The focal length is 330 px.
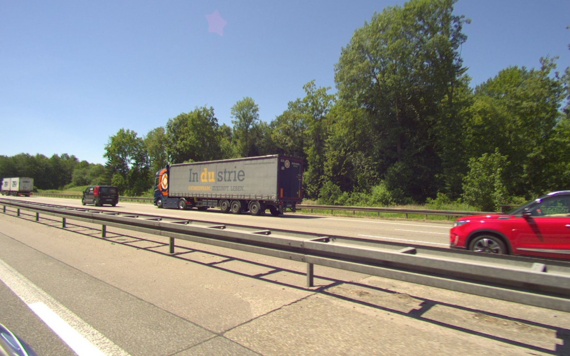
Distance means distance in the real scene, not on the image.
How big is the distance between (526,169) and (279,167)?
28.3 meters

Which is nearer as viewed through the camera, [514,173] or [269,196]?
[269,196]

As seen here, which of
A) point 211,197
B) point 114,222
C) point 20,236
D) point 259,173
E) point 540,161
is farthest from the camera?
point 540,161

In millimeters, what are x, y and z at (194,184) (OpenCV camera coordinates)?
(-7527, 507, 27787)

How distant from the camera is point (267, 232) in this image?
40.8ft

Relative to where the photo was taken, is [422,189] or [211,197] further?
[422,189]

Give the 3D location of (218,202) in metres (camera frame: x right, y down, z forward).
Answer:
(-5.08, 1.87, 25.59)

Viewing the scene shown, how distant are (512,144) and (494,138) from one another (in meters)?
2.10

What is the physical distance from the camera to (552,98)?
31493 millimetres

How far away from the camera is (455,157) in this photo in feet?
125

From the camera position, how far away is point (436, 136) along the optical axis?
43.5 metres

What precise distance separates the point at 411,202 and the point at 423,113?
470 inches

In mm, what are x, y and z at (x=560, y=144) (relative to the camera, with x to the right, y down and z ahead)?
(27683, -3283, 33441)

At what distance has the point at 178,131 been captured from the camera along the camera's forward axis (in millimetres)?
77865

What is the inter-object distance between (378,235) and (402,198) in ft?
110

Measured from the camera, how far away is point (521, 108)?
1420 inches

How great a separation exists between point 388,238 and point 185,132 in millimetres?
60623

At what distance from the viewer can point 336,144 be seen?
5146 centimetres

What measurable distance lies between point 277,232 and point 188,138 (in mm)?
61157

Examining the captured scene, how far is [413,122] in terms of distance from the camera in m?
47.4

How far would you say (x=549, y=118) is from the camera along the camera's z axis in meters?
40.6

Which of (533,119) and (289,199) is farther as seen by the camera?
(533,119)

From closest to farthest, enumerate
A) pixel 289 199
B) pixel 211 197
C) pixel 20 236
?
pixel 20 236
pixel 289 199
pixel 211 197
